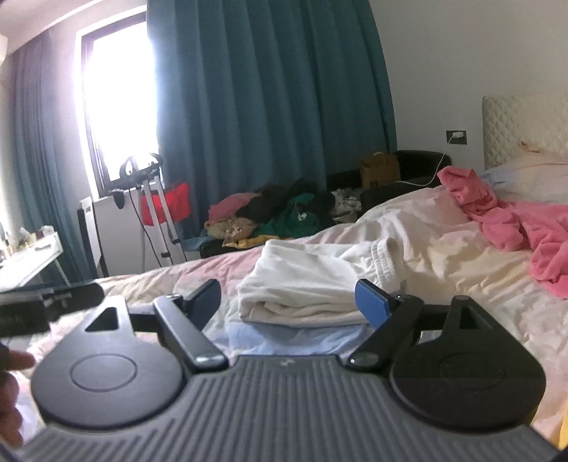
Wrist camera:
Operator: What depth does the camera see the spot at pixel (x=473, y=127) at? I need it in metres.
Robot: 1.144
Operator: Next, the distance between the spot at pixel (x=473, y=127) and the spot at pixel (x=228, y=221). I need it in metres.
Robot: 1.535
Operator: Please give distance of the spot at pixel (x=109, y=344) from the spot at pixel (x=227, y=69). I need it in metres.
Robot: 1.805
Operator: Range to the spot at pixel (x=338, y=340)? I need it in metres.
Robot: 0.430
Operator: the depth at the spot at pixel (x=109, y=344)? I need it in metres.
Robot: 0.053
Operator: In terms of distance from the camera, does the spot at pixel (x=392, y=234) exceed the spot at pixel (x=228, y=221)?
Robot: No.
